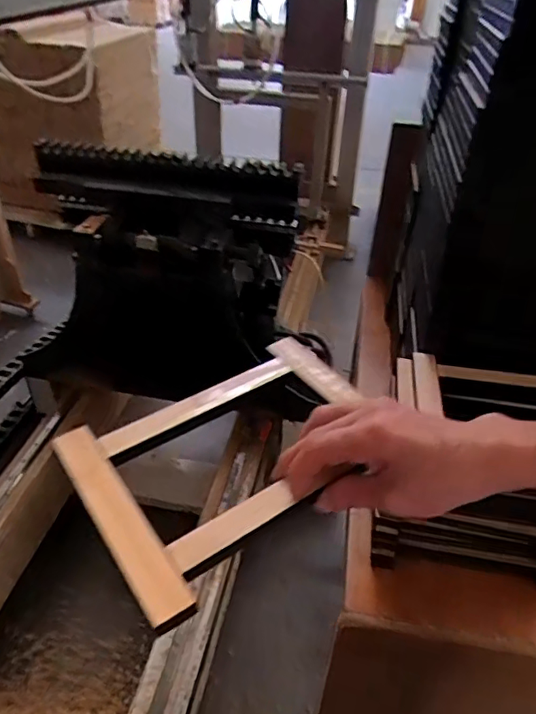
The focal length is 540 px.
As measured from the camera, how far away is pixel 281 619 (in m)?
1.51

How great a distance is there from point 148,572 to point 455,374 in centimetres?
46.4

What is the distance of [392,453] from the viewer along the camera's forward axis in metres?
0.35

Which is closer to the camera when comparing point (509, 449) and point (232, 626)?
point (509, 449)

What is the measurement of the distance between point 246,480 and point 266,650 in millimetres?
450

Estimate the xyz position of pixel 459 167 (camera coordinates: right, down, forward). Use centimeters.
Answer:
(20.7, -20.5, 58.5)

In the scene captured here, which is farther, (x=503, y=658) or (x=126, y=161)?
(x=126, y=161)

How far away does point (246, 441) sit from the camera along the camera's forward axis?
1.72 metres

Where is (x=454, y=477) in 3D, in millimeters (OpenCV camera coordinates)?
(122, 79, 355)

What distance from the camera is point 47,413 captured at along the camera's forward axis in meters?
1.99

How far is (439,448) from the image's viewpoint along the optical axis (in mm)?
349

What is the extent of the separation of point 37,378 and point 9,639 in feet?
2.68

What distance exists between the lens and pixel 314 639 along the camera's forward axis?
149.2 cm

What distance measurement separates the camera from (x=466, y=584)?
68.6cm

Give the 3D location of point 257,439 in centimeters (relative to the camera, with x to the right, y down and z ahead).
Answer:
(-3.4, 26.4, 172.8)

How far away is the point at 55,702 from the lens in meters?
1.42

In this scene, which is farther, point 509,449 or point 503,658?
point 503,658

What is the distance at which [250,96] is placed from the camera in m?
2.63

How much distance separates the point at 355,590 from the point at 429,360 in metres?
0.31

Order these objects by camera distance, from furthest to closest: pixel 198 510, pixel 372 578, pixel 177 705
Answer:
pixel 198 510, pixel 177 705, pixel 372 578

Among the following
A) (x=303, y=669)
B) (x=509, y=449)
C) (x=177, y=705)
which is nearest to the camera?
(x=509, y=449)

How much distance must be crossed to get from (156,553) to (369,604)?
0.45m

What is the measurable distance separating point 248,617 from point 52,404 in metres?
1.02
